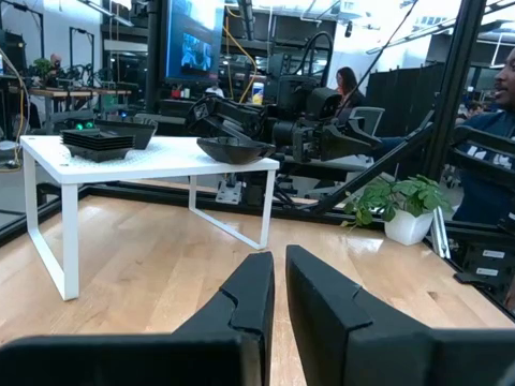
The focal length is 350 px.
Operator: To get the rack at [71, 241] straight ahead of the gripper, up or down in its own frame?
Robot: It's down in the gripper's frame.
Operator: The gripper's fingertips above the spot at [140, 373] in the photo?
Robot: Yes.
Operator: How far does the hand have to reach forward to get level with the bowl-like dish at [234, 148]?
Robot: 39 centimeters in the pointing direction.
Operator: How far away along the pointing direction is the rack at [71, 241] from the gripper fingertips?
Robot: It's 24 centimeters.
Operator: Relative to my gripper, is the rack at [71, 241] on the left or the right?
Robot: left
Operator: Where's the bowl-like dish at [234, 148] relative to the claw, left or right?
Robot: The answer is left.
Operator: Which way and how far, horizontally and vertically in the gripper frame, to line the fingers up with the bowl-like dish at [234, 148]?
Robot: Shift 2 centimeters left and 5 centimeters down.
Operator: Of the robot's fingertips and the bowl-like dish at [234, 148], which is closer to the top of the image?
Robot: The bowl-like dish at [234, 148] is nearer the top of the image than the robot's fingertips.
